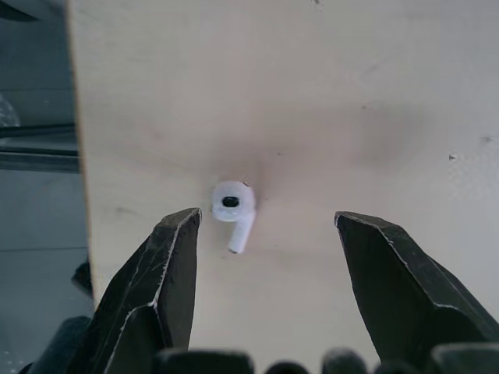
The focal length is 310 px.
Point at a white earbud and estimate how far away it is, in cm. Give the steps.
Pixel: (232, 199)
Opposite edges: (214, 216), (254, 216)
Size in pixels = 254 − 214 = 40 px
Physical size ≈ 1.5 cm
Depth = focal length × physical size / size in pixels = 310 × 1.5 / 40 = 11.6 cm
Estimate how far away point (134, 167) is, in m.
0.108
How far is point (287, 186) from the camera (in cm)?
11.1
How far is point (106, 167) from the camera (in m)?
0.108
